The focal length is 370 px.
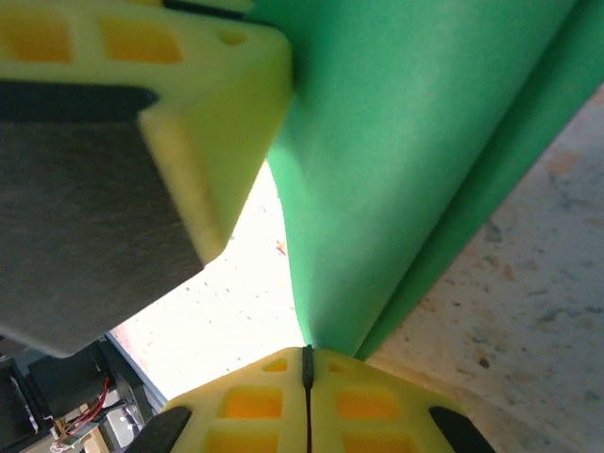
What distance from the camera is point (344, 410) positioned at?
69mm

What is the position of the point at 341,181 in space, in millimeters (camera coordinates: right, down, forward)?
(7, -9, 70)

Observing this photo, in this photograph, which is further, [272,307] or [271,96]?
[272,307]

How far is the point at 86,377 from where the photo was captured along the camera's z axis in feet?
1.201

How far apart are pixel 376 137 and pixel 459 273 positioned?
2.8 centimetres

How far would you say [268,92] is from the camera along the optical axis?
61 mm

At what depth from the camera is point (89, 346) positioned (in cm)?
37.5

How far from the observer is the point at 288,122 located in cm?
7.5

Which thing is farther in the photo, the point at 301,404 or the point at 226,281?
the point at 226,281

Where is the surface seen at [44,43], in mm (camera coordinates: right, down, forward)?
(-32, -23, 46)

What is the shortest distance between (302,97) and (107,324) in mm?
55

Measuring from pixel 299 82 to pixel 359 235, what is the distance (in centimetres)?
3.1

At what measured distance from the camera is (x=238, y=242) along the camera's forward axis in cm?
11.5

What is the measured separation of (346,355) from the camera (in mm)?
88

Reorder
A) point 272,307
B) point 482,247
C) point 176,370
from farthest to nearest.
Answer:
point 176,370 > point 272,307 > point 482,247

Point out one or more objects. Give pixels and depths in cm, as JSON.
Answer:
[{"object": "paper", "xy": [397, 160], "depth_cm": 6.0}]

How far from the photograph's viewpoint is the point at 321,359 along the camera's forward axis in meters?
0.082

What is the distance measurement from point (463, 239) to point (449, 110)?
0.069 ft
